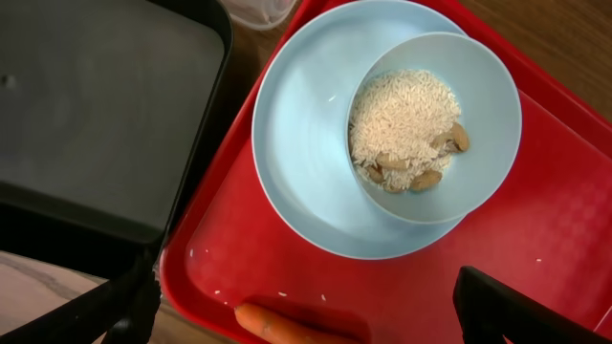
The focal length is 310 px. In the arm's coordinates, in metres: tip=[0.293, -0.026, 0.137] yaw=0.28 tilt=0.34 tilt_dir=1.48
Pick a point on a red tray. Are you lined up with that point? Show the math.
Red tray: pixel (534, 238)
Going straight down, the gripper lands at: (281, 192)
Gap right in the picture ~ 0.228 m
Gap up in the picture ~ -0.048 m
Picture right, in the arm's axes = (cos(yaw), sin(yaw)) = (cos(0.28), sin(0.28)) = (0.961, 0.276)
Picture up, in the arm's axes = (-sin(yaw), cos(yaw)) = (-0.276, 0.961)
Move = gap right * picture right + gap up * picture up = 0.228 * (0.961, 0.276) + (-0.048) * (-0.276, 0.961) = (0.232, 0.017) m
Goal = tip + move = (0.293, -0.026) + (0.232, 0.017) = (0.525, -0.009) m
Distance to move = sqrt(0.232**2 + 0.017**2) = 0.233 m
Lined up (within 0.02 m)? 0.233 >= 0.02, so no
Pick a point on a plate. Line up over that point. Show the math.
Plate: pixel (323, 61)
Going straight down, the gripper lands at: (281, 192)
Gap right in the picture ~ 0.031 m
Gap up in the picture ~ 0.096 m
Picture right, in the arm's axes = (cos(yaw), sin(yaw)) = (cos(0.28), sin(0.28)) = (0.961, 0.276)
Picture up, in the arm's axes = (-sin(yaw), cos(yaw)) = (-0.276, 0.961)
Move = gap right * picture right + gap up * picture up = 0.031 * (0.961, 0.276) + 0.096 * (-0.276, 0.961) = (0.003, 0.101) m
Goal = tip + move = (0.293, -0.026) + (0.003, 0.101) = (0.296, 0.075) m
Distance to move = sqrt(0.003**2 + 0.101**2) = 0.101 m
Lined up before the move (within 0.02 m)? 0.101 >= 0.02, so no
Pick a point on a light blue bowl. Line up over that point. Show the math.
Light blue bowl: pixel (445, 53)
Going straight down, the gripper lands at: (281, 192)
Gap right in the picture ~ 0.105 m
Gap up in the picture ~ 0.098 m
Picture right, in the arm's axes = (cos(yaw), sin(yaw)) = (cos(0.28), sin(0.28)) = (0.961, 0.276)
Picture up, in the arm's axes = (-sin(yaw), cos(yaw)) = (-0.276, 0.961)
Move = gap right * picture right + gap up * picture up = 0.105 * (0.961, 0.276) + 0.098 * (-0.276, 0.961) = (0.074, 0.123) m
Goal = tip + move = (0.293, -0.026) + (0.074, 0.123) = (0.367, 0.097) m
Distance to move = sqrt(0.074**2 + 0.123**2) = 0.144 m
Lined up before the move (within 0.02 m)? 0.144 >= 0.02, so no
